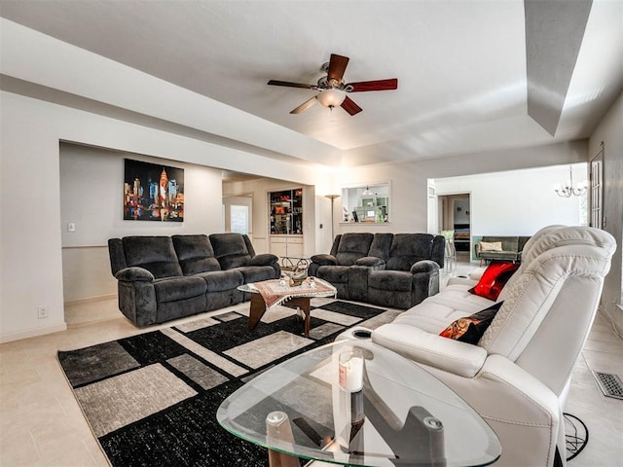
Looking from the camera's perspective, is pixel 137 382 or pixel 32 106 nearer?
pixel 137 382

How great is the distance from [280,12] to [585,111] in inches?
140

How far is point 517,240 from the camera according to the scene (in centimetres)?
796

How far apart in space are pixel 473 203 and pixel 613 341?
22.1 ft

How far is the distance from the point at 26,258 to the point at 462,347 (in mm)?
4029

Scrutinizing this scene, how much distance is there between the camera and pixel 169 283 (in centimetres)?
347

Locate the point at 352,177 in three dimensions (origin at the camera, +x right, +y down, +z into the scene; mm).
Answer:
(964, -1304, 6996)

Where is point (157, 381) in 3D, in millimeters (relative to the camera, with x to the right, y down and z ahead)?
(-1098, 1057, 2137)

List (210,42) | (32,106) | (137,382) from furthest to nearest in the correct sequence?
(32,106), (210,42), (137,382)

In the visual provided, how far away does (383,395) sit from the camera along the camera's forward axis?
1.19 metres

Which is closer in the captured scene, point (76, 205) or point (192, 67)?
point (192, 67)

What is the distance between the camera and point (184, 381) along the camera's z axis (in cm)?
213

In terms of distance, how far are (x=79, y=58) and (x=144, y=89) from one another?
626 mm

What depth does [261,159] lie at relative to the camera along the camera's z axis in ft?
18.7

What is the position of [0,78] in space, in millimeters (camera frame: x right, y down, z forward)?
(-2800, -1398, 2703)

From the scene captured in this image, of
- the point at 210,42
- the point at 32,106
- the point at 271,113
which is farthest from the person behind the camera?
the point at 271,113

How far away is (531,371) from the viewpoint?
1204mm

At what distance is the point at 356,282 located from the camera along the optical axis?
4289 millimetres

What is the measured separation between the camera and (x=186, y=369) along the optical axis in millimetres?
2320

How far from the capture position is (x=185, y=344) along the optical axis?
280 cm

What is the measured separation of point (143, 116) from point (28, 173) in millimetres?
1305

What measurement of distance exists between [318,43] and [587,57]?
2.08 m
